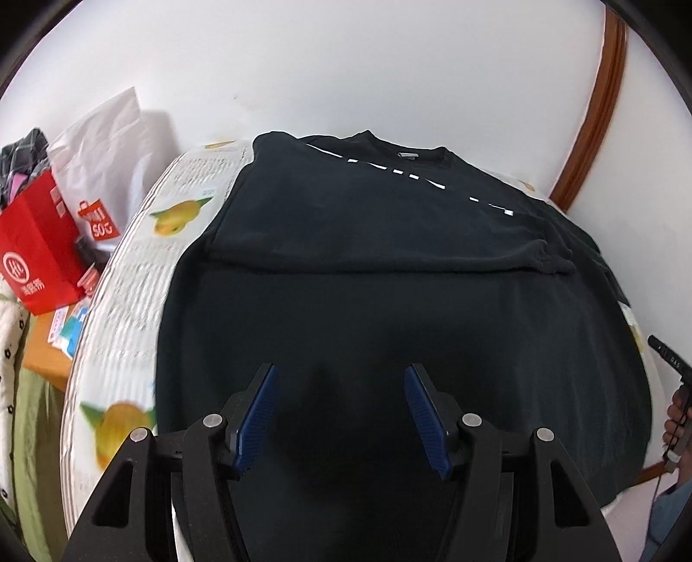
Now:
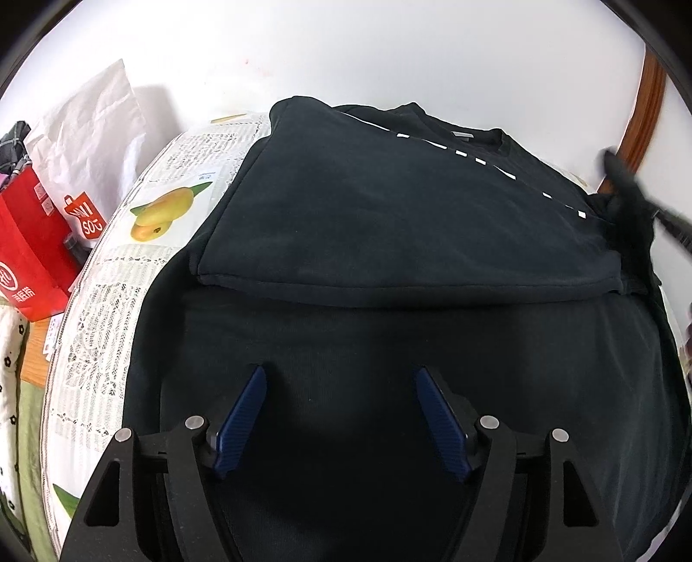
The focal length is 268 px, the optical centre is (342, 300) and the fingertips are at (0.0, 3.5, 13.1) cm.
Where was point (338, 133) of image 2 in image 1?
[304, 159]
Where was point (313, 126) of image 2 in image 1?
[285, 155]
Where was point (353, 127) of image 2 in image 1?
[314, 155]
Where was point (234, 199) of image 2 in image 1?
[232, 206]
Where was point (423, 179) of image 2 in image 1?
[365, 191]
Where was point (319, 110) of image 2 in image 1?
[289, 142]
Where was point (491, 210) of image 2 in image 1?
[412, 213]
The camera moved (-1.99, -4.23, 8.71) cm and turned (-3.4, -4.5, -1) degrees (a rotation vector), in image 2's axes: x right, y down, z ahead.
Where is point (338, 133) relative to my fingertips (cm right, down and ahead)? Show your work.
In image 1: (304, 159)
Lens distortion: too large to triangulate
Depth ~ 21.3 cm
Right of the camera ~ -0.4 cm
Down from the camera ~ -15.4 cm
From the fingertips = (right, down, depth) - fingertips = (-0.4, -15.4, 21.3) - (0.0, 3.5, 13.1) = (-0.4, -18.9, 8.2) cm
Between the fingers? no
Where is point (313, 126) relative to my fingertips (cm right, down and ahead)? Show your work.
In image 1: (285, 155)
Lens distortion: too large to triangulate
Depth ~ 21.2 cm
Right of the camera ~ -2.7 cm
Down from the camera ~ -16.3 cm
From the fingertips = (right, down, depth) - fingertips = (-2.7, -16.3, 21.2) - (0.0, 3.5, 13.1) = (-2.7, -19.8, 8.1) cm
Between the fingers? no
